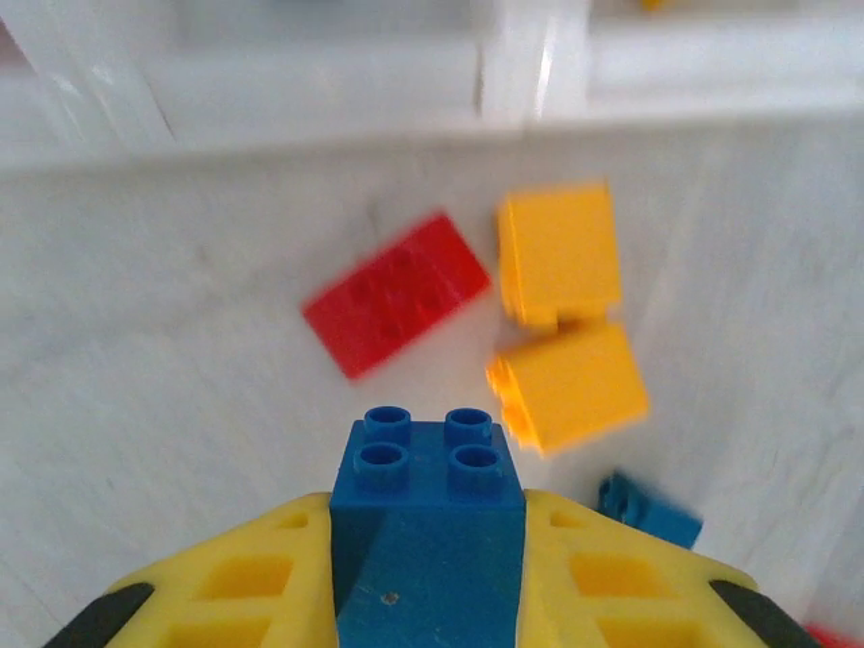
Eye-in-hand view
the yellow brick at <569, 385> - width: 5 centimetres
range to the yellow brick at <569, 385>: 17 centimetres
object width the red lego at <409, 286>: 3 centimetres
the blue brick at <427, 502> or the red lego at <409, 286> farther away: the red lego
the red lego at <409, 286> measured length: 6 centimetres
